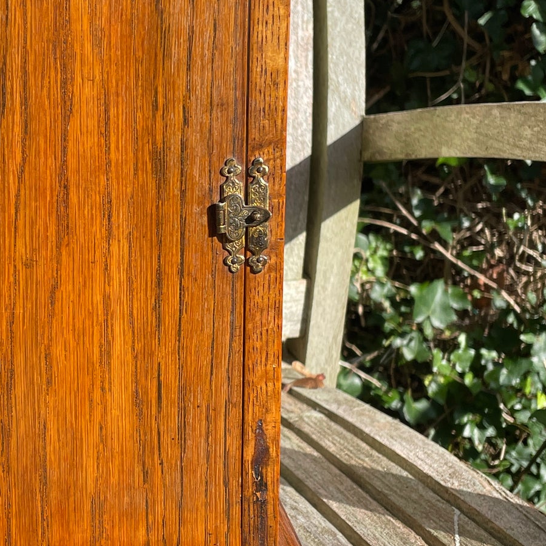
the brass latch at (x=244, y=215) camera range = 0.57 m
measured depth of the wooden clock case at (x=104, y=217) = 0.57 m
the brass latch at (x=244, y=215) to the wooden clock case at (x=104, y=217) dist = 0.06 m
the spot at (x=194, y=148) observed depth = 0.57 m
the spot at (x=233, y=539) z distance from camera = 0.61 m
